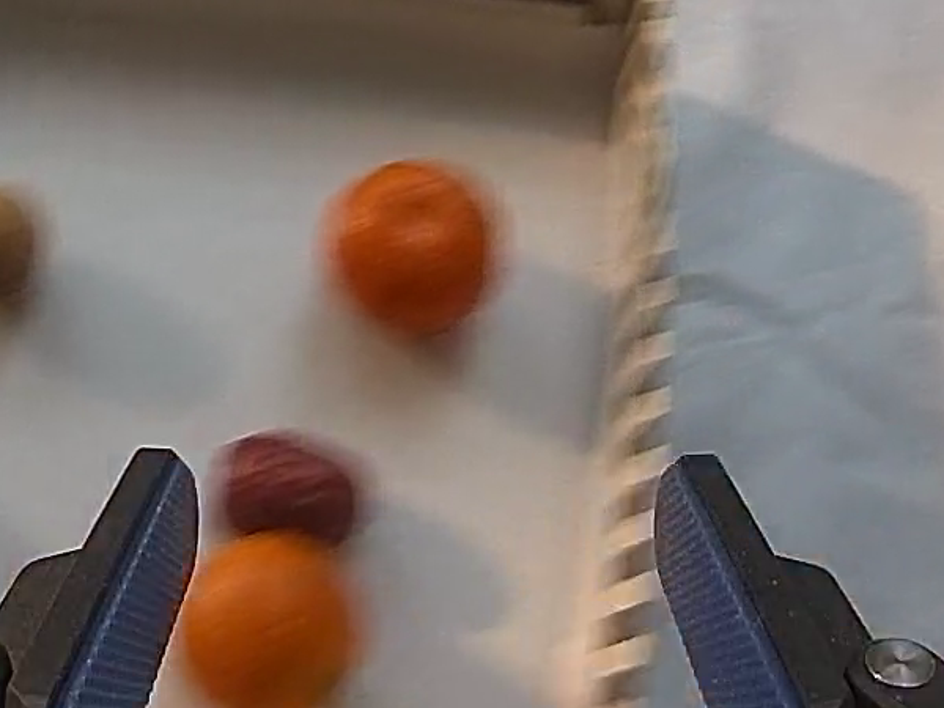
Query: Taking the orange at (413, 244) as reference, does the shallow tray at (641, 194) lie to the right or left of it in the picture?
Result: Right
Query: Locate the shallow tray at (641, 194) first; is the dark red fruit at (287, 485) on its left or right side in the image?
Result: Left
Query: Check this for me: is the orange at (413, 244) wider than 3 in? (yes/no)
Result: No
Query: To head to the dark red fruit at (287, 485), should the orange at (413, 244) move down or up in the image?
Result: Down
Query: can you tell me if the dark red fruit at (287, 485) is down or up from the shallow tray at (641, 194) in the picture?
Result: Down
